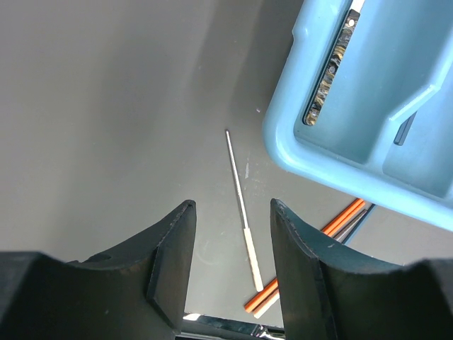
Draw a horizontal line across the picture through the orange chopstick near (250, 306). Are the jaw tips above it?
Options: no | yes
yes
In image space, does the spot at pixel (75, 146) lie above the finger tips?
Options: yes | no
yes
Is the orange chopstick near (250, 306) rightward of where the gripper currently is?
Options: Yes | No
Yes
